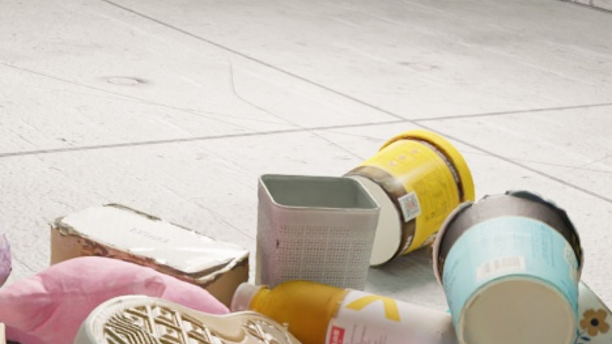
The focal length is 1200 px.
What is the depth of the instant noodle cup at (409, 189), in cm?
118.3
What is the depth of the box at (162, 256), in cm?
100.9
